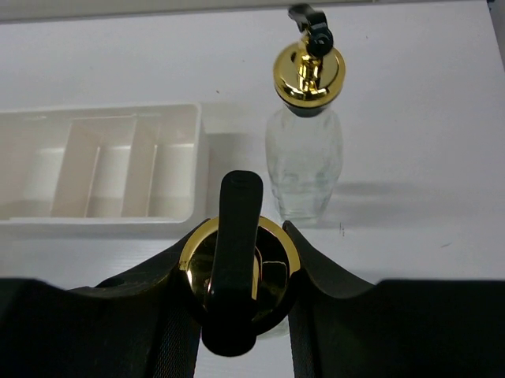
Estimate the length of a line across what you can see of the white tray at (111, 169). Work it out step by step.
Real span: about 15.8 cm
Opposite edges: (101, 108), (105, 233)
Span in the image = sqrt((105 - 101)^2 + (233 - 108)^2) = 125 px
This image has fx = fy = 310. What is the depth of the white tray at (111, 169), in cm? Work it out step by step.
Depth = focal length * real span / span in the image = 310 * 15.8 / 125 = 39.2 cm
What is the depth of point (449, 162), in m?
0.393
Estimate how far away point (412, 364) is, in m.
0.029
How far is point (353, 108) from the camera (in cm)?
43.1
